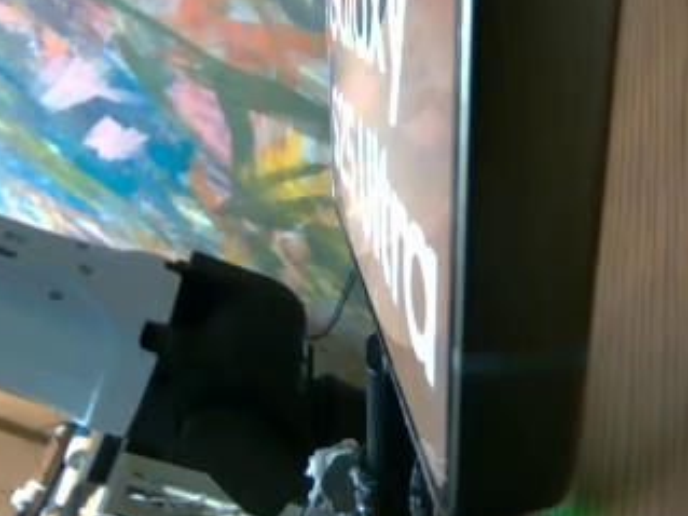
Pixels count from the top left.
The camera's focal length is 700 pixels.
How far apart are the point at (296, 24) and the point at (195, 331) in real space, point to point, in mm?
700 mm
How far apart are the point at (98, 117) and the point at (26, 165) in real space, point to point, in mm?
301 mm
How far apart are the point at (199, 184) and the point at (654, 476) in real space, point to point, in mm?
1146 mm
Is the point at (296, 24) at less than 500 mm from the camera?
No
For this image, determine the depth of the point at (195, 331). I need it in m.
0.29 m
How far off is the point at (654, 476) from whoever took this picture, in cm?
25 cm
